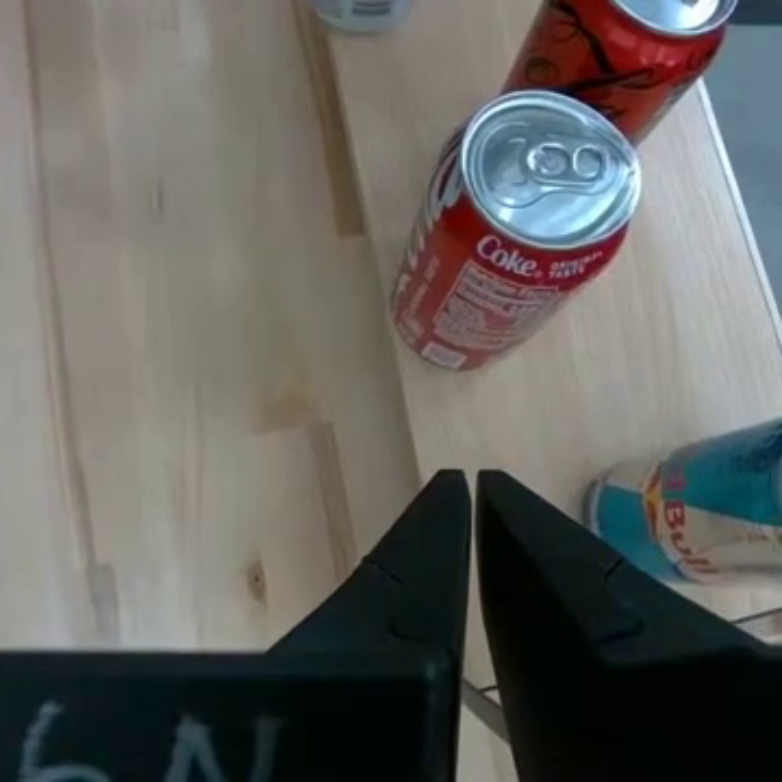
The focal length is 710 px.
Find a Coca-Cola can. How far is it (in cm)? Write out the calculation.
Position in the image: (531, 203)
Edge pixels: (426, 199), (598, 271)
Size in the image = √((598 - 426)² + (271 - 199)²) = 186 px
Real size ≈ 5.8 cm
Distance from the camera = focal length · real size / size in the image = 710 · 5.8 / 186 = 22.1 cm
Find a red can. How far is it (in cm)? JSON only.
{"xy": [617, 53], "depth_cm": 24.1}
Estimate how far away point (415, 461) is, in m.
0.311
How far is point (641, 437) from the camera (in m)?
0.330
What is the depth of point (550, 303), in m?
0.230
